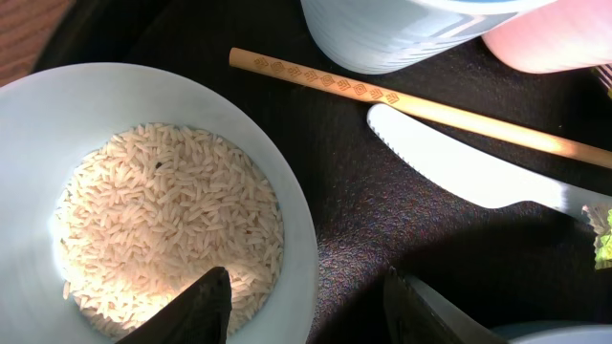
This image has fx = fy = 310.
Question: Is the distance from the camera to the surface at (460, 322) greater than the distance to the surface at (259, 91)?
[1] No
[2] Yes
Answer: [1] No

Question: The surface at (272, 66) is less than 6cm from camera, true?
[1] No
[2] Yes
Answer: [1] No

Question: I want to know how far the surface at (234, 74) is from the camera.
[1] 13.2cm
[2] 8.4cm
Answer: [1] 13.2cm

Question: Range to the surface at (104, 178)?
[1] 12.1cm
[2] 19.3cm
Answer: [1] 12.1cm

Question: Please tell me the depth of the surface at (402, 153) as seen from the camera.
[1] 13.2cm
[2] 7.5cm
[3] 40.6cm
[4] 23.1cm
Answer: [1] 13.2cm

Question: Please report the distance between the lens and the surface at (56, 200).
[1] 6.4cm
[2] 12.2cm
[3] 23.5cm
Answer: [2] 12.2cm

